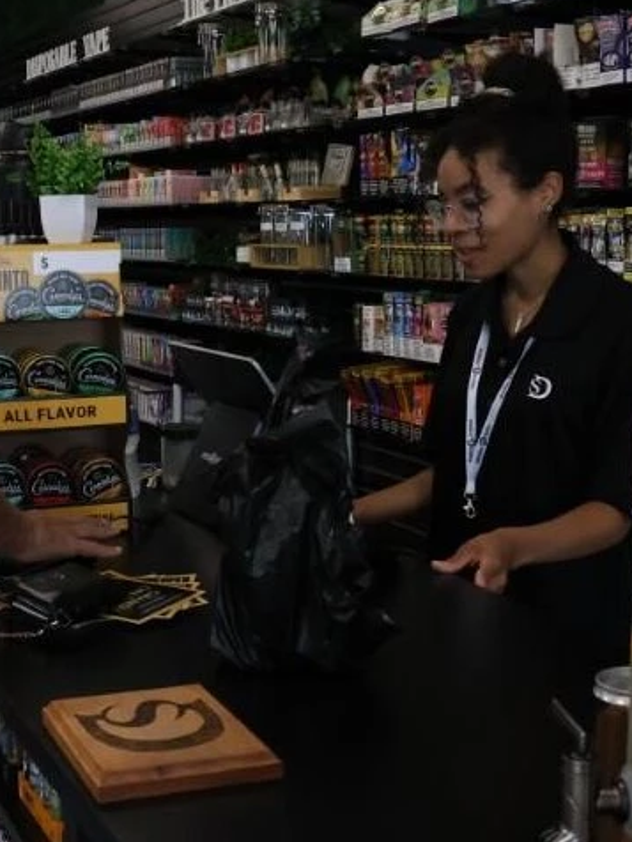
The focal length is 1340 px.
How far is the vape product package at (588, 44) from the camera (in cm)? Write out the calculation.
Edge pixels: (585, 17), (591, 63)
Actual size ≈ 13.2 cm
Apparent size = √((591 - 585)² + (63 - 17)²) = 46 px
Depth = focal length × actual size / apparent size = 1340 × 13.2 / 46 = 384.5 cm
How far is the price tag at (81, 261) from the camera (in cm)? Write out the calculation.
Edge pixels: (32, 262), (121, 257)
Actual size ≈ 17.7 cm
Apparent size = √((121 - 32)² + (262 - 257)²) = 89 px
Depth = focal length × actual size / apparent size = 1340 × 17.7 / 89 = 266.5 cm
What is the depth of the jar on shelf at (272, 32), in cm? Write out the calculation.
Edge pixels: (268, 2), (274, 63)
Actual size ≈ 25.5 cm
Apparent size = √((274 - 268)² + (63 - 2)²) = 61 px
Depth = focal length × actual size / apparent size = 1340 × 25.5 / 61 = 560.2 cm
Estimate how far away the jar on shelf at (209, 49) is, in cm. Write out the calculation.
Edge pixels: (208, 22), (215, 76)
Actual size ≈ 25.5 cm
Apparent size = √((215 - 208)² + (76 - 22)²) = 54 px
Depth = focal length × actual size / apparent size = 1340 × 25.5 / 54 = 632.8 cm
